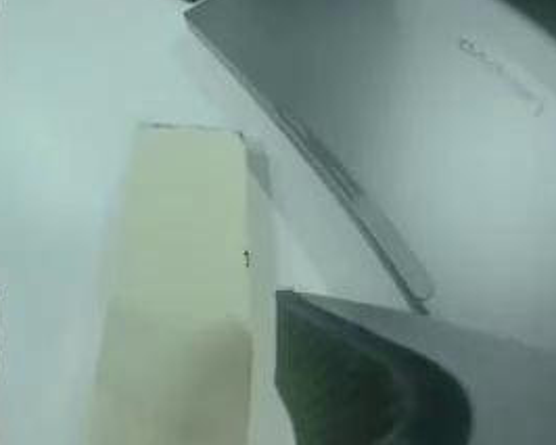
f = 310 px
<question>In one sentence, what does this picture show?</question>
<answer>It shows a close view of a pale cream block beside a closed silver-grey laptop on a white tabletop.</answer>
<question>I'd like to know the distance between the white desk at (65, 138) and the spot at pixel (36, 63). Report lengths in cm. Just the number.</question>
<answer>13.5</answer>
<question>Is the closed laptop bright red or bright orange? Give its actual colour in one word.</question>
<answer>Grey</answer>
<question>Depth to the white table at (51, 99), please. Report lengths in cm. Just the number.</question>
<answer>20.5</answer>
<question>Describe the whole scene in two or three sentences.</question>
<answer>A closed grey laptop lies at the upper right on a white surface. To its left is a long, pale cream block with a small dark mark on its edge. A dark, rounded piece with a lighter grey part comes into view at the lower right, probably part of the gripper.</answer>
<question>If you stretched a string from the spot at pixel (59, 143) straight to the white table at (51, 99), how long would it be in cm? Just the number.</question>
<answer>5.8</answer>
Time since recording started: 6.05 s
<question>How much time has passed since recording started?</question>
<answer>6.05 seconds</answer>
